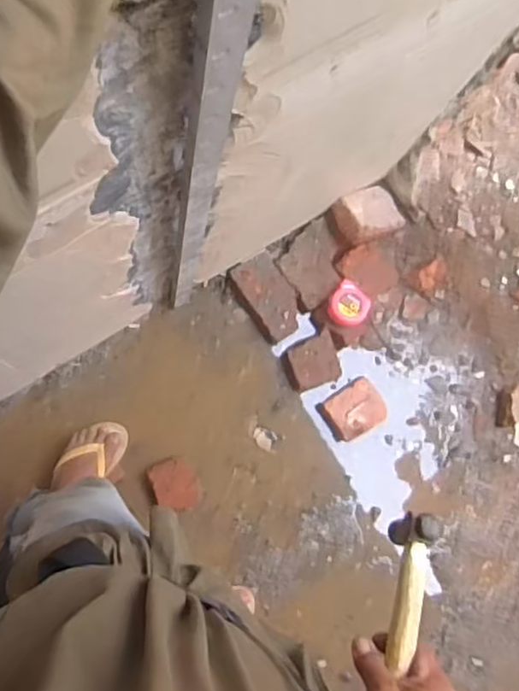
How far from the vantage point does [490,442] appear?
1458 millimetres

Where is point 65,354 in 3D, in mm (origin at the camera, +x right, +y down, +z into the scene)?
(-416, 18, 1283)

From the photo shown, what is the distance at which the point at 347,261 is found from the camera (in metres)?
1.43

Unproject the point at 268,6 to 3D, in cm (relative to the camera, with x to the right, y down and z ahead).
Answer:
(0.5, -27.8, 50.7)

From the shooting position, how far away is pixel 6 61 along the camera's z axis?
0.21 metres

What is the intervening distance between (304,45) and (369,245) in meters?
0.85

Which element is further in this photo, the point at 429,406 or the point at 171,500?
the point at 429,406

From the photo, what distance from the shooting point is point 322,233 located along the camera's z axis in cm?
142.9

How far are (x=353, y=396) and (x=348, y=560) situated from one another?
1.134 feet

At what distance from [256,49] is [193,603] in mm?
461

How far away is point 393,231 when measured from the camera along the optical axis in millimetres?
1447

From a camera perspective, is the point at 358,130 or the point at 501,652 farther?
the point at 501,652

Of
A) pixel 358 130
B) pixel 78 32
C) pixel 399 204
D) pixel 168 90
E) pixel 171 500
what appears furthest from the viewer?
pixel 399 204

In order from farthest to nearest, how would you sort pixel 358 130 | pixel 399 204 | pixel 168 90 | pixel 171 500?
pixel 399 204 > pixel 171 500 > pixel 358 130 > pixel 168 90

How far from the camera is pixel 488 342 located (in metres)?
1.49

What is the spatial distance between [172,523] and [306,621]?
35.52 inches

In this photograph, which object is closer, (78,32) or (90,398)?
(78,32)

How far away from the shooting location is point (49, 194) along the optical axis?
21.82 inches

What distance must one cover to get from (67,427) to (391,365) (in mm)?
735

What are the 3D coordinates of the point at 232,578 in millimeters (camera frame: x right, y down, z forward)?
(-63, 484, 1324)

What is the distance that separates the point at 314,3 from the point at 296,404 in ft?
3.13

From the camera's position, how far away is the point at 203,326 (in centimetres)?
139.3

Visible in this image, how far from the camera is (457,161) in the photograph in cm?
146.8
